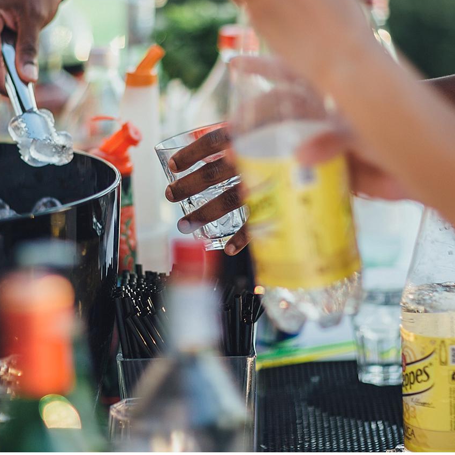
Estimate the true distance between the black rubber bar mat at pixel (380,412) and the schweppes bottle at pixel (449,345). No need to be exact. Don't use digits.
Eighteen centimetres
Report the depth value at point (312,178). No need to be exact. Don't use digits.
Ninety-three centimetres
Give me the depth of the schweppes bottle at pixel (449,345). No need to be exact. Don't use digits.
One hundred eleven centimetres
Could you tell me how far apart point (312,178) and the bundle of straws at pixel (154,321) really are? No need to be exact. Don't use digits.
Twenty-eight centimetres
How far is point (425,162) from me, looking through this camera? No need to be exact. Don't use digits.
Eighty-nine centimetres
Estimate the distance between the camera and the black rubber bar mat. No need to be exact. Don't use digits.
One hundred twenty-seven centimetres
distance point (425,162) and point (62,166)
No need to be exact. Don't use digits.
Forty-eight centimetres
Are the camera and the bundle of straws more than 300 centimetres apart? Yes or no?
No
